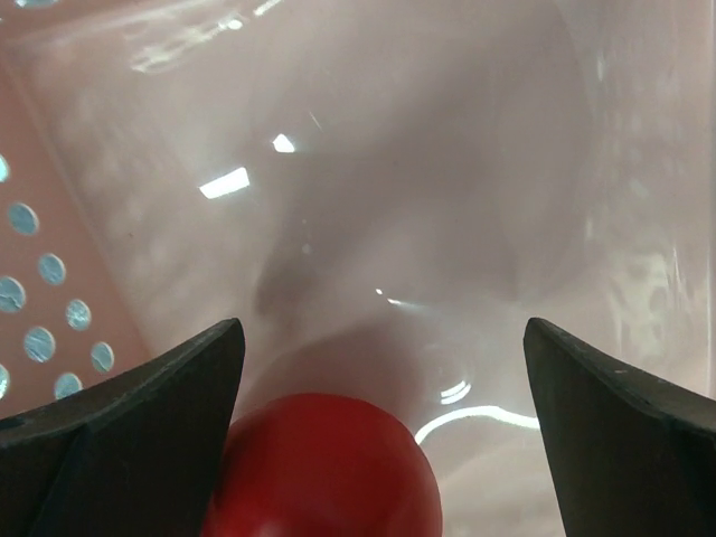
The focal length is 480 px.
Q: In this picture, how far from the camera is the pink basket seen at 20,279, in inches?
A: 5.0
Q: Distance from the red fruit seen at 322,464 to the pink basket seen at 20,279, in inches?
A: 3.5
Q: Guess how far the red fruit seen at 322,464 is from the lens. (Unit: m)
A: 0.125
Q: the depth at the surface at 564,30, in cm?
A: 12.3
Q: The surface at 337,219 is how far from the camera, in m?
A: 0.148
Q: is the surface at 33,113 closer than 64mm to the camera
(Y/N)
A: N
